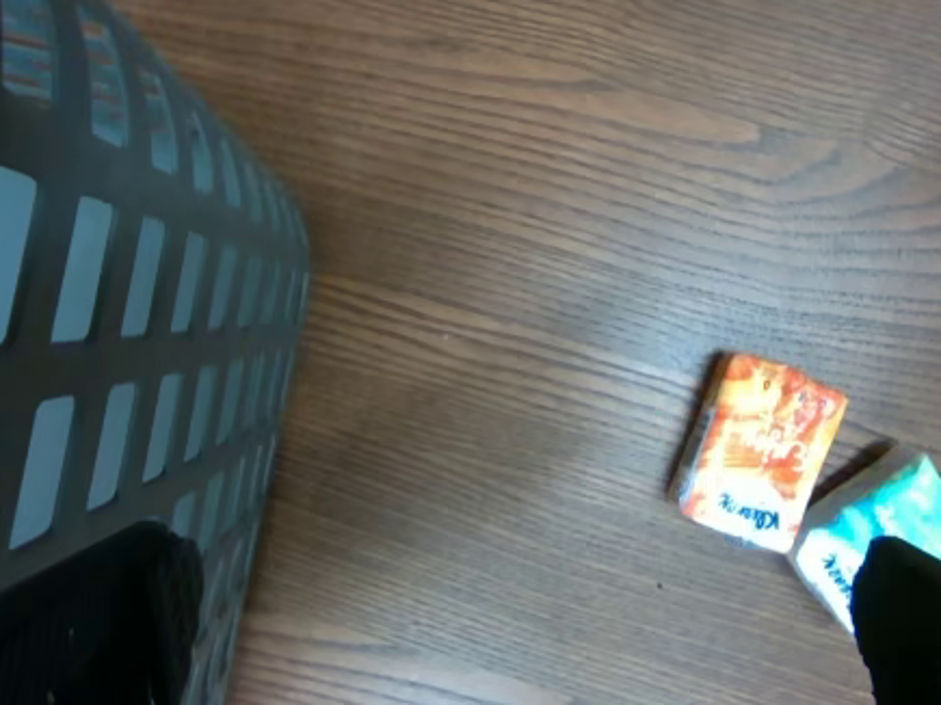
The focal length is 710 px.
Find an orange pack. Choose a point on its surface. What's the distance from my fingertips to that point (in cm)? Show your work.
Where the fingertips would meet: pixel (514, 567), depth ≈ 9.5 cm
Orange pack: pixel (769, 414), depth ≈ 30.5 cm
Forward = object depth - fingertip depth = 30.5 - 9.5 = 21.0 cm
Right of the fingertips ≈ 10.9 cm
Down from the fingertips ≈ 0.8 cm
Total distance = √(forward² + right² + down²) = √(21.0² + 10.9² + 0.8²) = 23.7 cm
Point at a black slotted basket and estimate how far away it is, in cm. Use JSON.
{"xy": [76, 306], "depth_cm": 12.3}
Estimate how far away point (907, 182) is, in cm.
33.1
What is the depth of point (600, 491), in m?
0.333
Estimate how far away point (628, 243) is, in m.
0.333
